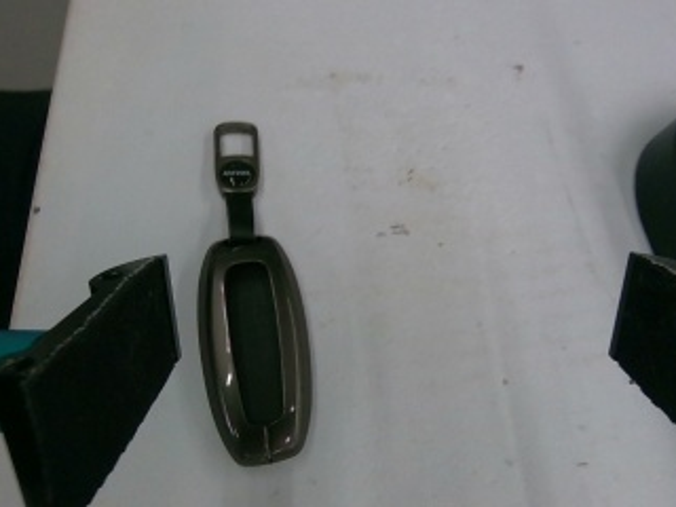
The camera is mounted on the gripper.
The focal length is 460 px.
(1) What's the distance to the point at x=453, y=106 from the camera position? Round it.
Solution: 26 cm
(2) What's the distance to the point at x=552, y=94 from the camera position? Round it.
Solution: 28 cm
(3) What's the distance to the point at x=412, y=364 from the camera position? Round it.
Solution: 20 cm
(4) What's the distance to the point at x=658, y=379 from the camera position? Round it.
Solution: 8 cm
